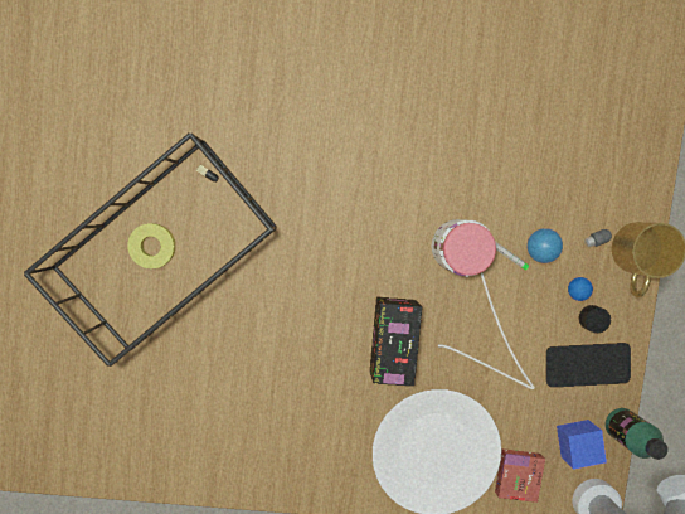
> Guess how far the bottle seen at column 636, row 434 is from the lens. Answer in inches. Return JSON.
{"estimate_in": 42.0}
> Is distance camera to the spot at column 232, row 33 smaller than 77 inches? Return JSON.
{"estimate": true}
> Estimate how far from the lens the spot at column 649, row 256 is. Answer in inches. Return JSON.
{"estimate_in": 44.9}
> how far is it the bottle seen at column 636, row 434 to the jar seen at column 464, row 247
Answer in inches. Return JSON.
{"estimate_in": 16.2}
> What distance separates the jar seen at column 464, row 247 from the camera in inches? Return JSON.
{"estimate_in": 40.6}
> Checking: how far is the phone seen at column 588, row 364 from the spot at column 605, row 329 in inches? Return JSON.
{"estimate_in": 2.8}
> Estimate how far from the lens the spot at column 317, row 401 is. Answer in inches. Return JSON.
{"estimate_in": 44.9}
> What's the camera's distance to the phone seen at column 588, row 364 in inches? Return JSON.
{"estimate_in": 45.1}
